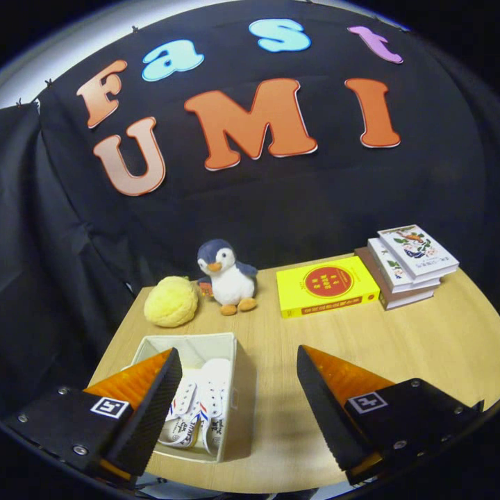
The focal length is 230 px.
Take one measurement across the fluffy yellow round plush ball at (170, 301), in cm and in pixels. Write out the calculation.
Physical size ≈ 14.2 cm
Edge pixels: (147, 296), (197, 307)
Size in pixels = √((197 - 147)² + (307 - 296)²) = 51 px
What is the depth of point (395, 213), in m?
0.67
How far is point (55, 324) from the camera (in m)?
0.73
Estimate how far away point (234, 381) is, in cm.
28.2
